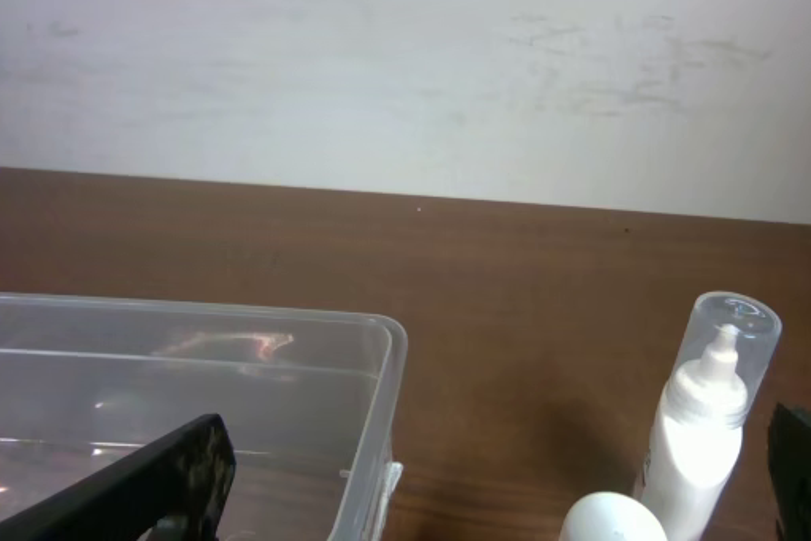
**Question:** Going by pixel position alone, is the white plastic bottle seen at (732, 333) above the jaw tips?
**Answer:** Yes.

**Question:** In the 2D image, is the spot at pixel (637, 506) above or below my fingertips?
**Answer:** Below.

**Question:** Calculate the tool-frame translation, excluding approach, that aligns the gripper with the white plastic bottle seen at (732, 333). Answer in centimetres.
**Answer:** Right: 8.9 centimetres / down: 3.0 centimetres.

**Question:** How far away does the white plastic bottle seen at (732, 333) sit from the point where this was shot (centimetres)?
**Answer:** 18.1 centimetres.

